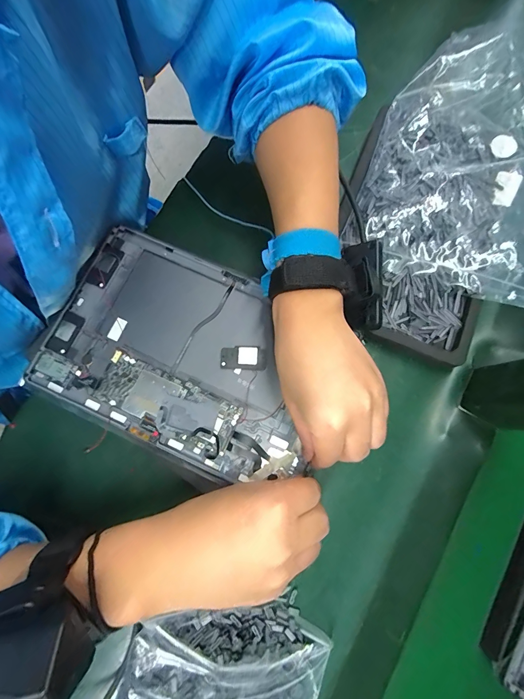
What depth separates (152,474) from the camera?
0.990 ft

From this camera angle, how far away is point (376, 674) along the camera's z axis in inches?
10.41

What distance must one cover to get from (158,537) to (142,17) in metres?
0.313

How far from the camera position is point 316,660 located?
26.6 centimetres

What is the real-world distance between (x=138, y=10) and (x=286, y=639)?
452 millimetres

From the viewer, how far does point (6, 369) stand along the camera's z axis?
0.955 feet

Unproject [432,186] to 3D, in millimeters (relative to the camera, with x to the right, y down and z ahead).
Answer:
(159, -153, 312)

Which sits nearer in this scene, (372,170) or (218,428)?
(218,428)

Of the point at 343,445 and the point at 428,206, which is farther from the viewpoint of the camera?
the point at 428,206

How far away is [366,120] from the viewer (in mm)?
373

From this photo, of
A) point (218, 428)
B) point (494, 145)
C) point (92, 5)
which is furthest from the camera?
point (494, 145)

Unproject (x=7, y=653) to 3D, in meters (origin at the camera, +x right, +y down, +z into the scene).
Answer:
(-0.109, 0.130, 0.143)

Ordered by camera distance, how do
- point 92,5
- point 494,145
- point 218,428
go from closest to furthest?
1. point 92,5
2. point 218,428
3. point 494,145

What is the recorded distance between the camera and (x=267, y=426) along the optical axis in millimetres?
284

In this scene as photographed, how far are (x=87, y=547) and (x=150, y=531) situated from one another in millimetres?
39

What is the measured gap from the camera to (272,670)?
0.844 feet

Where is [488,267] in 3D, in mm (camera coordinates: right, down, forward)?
(206, -75, 302)

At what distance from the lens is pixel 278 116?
0.807ft

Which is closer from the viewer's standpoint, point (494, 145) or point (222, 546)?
point (222, 546)

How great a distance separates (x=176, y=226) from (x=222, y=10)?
18.3 cm

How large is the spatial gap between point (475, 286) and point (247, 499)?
27.5cm

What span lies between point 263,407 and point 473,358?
0.209 metres

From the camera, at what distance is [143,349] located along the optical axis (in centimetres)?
29.7
